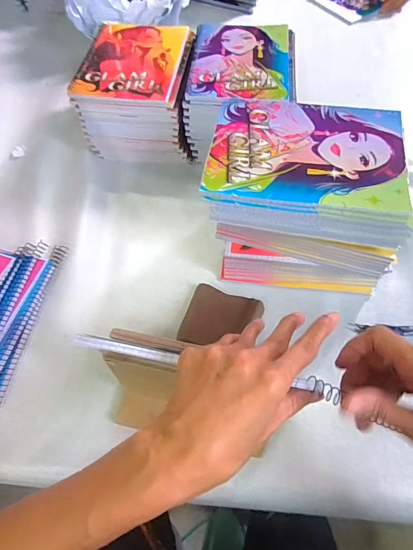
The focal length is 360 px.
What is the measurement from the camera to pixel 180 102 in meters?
0.532

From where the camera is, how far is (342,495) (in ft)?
1.196

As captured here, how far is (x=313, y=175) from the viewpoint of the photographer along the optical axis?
358 mm

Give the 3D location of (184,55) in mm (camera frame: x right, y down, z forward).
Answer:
(-36, -356, 590)

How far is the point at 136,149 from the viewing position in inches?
23.37

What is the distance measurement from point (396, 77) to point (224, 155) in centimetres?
57.3

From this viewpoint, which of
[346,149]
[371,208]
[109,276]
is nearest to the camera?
[371,208]

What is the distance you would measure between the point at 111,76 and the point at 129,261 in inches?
11.10

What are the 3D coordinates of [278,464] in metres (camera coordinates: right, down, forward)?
(0.073, 0.192, 0.369)

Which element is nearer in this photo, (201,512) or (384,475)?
(384,475)

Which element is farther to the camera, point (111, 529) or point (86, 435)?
point (86, 435)

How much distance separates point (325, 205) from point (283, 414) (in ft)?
0.632

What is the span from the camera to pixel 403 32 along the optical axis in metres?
0.792

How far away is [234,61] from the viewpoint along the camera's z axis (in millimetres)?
552

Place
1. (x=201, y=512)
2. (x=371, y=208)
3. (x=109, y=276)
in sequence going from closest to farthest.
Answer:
(x=371, y=208) → (x=109, y=276) → (x=201, y=512)

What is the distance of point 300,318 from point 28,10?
1.020 meters

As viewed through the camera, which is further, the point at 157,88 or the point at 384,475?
the point at 157,88

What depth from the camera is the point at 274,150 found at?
14.90 inches

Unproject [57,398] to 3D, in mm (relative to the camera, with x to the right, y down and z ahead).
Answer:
(-167, 140, 409)

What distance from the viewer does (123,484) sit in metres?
0.215

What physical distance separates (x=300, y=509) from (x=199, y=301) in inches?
9.55

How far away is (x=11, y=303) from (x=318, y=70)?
70.7cm

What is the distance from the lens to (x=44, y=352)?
0.437 meters
